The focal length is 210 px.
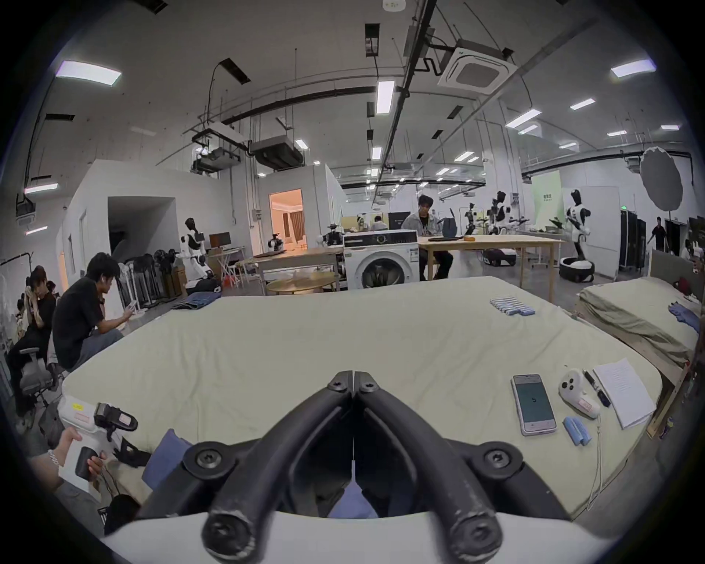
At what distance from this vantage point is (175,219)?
3.67 metres

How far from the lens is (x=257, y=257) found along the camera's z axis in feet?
6.04

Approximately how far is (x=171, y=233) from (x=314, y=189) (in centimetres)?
436.1

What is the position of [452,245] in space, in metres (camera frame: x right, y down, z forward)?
(0.807, -0.296, 1.553)

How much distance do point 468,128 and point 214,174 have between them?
9061 mm

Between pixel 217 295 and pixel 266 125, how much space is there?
754.0cm

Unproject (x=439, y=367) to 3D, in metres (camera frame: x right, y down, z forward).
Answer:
(0.211, 0.206, 0.452)

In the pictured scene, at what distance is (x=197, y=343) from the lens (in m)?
0.62

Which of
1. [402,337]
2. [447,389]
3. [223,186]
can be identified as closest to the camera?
[447,389]

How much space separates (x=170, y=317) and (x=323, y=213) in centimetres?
594.3

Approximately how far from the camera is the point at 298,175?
596.8 cm

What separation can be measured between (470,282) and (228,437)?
3.942 ft

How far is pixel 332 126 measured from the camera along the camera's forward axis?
6.71 metres

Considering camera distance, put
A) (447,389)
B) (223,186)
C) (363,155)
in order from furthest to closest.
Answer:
(363,155)
(223,186)
(447,389)

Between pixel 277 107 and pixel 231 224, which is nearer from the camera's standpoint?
pixel 277 107

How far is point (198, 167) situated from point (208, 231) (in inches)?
77.27

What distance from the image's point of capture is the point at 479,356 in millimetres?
458

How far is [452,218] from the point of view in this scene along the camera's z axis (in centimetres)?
200.0

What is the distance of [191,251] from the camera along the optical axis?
3.13 metres

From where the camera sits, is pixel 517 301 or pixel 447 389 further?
pixel 517 301

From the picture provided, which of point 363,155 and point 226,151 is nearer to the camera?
point 226,151

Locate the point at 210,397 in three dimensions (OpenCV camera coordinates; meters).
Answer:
(-0.343, 0.279, 0.378)

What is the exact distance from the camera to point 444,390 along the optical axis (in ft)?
1.24
